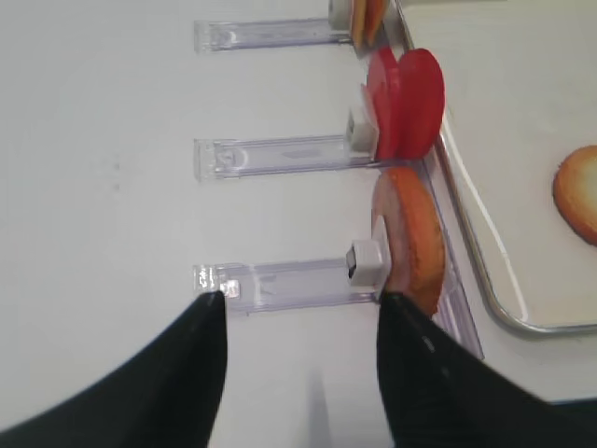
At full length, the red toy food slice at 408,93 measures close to 78 mm.
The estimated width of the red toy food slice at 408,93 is 52 mm.
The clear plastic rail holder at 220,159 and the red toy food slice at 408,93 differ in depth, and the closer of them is the red toy food slice.
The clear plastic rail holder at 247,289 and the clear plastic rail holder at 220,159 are 116 mm apart.
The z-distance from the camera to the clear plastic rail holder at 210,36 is 452 mm.
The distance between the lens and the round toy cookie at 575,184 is 354 mm.
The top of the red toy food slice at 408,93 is 80 mm above the tabletop.
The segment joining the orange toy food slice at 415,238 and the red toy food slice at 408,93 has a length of 128 mm.
